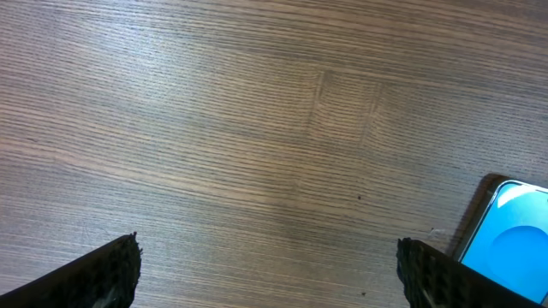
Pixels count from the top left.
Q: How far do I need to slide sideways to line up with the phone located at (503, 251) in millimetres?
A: I'd say 160 mm to the right.
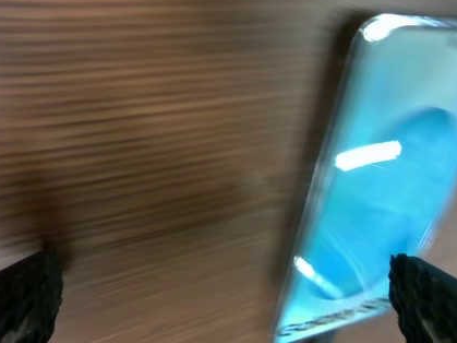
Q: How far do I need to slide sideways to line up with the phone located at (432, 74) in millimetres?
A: I'd say 62 mm to the right.
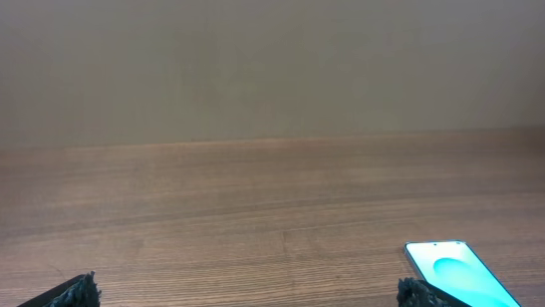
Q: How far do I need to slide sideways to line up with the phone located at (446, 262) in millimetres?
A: I'd say 199 mm to the right.
